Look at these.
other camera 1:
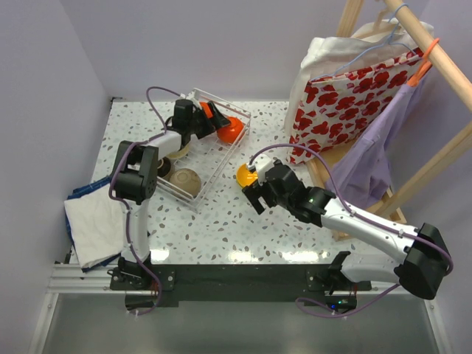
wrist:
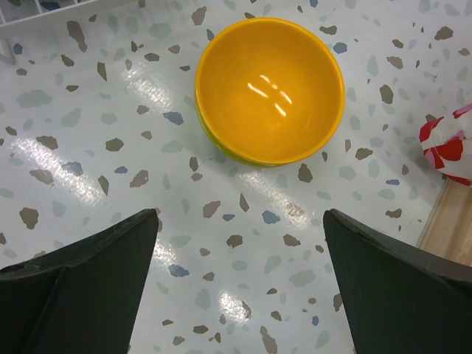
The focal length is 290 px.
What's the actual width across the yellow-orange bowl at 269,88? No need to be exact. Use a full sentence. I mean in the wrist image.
Edge to edge, the yellow-orange bowl at 269,88 spans 4 inches.
